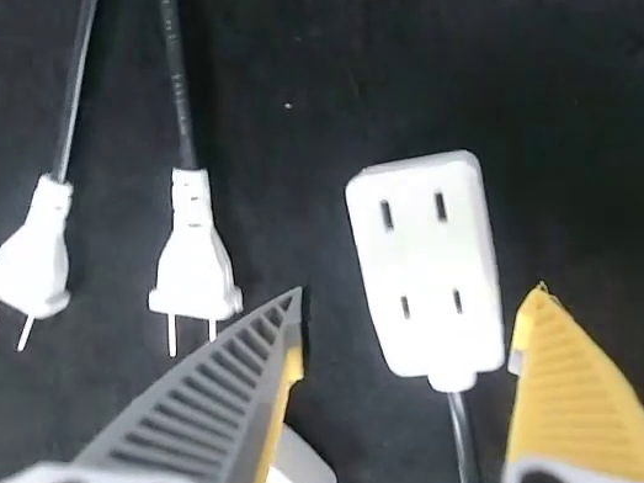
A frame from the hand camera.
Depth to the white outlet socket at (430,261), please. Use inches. 5.2in.
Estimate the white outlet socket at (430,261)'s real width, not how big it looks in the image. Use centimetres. 3.2cm.
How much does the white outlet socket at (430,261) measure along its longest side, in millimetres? 59mm.
